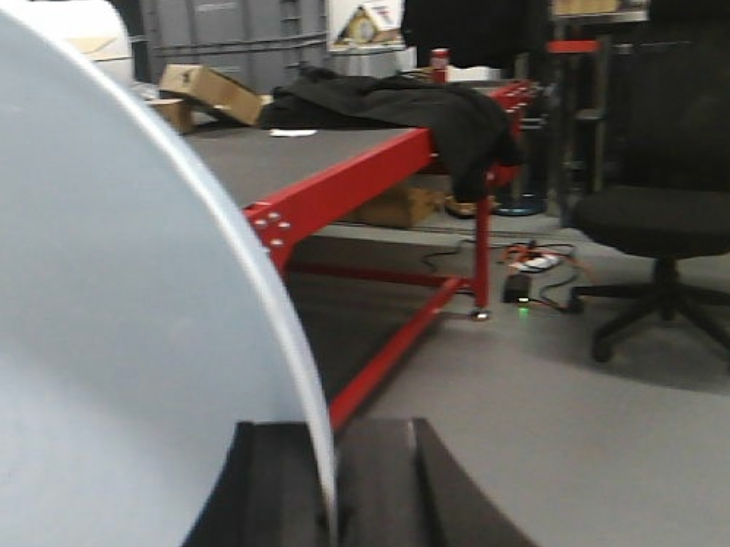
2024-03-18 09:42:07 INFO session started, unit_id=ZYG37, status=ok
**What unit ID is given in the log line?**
ZYG37

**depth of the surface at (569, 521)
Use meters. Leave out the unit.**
1.65

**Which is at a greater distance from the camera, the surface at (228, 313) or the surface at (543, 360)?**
surface at (543, 360)

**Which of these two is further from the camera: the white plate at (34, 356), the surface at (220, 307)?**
white plate at (34, 356)

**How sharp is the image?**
Somewhat soft and grainy

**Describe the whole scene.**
A white object with a curved edge fills the left side of the view, with dark gripper parts at the bottom. Behind it is a red-framed table with cardboard boxes and a dark cloth or garment on top. A black office chair stands on the grey floor to the right, near some cables.

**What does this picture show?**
A large, smooth white curved object sits close to the camera in a workshop-like room with a red-framed table and a black office chair.

